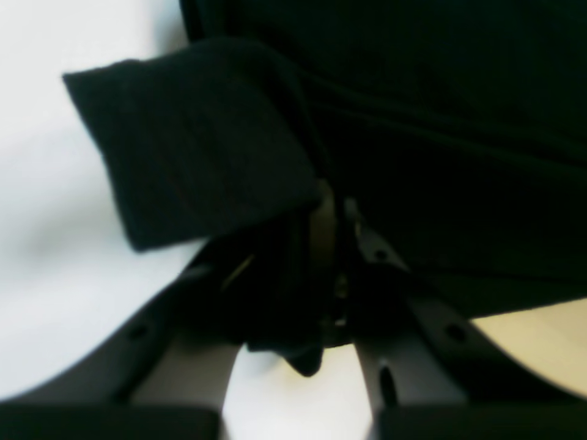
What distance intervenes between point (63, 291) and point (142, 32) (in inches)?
3.86

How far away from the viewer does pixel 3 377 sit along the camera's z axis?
4.30 inches

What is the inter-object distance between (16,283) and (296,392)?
0.105 meters

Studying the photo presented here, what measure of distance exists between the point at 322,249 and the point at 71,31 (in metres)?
0.121

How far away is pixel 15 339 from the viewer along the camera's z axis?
4.35 inches

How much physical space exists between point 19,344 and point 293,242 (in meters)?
0.097

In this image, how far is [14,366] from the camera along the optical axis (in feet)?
0.360

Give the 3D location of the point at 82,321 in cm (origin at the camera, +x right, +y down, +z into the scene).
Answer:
(-7.2, 3.5, 11.4)

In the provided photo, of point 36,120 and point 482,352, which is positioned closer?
point 482,352

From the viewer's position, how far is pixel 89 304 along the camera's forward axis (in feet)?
0.376

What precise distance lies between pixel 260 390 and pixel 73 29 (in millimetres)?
150

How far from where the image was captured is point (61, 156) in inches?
4.63

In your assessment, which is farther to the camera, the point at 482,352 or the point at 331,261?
the point at 331,261

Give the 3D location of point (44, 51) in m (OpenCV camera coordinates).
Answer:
(-0.089, -0.060, 0.120)

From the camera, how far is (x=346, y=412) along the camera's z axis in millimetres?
130

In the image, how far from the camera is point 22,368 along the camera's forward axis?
11.0 cm

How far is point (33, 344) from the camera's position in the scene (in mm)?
111

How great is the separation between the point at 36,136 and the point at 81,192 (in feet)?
0.081

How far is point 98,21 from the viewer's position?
12.4cm

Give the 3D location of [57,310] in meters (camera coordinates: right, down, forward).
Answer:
(-0.080, 0.031, 0.113)
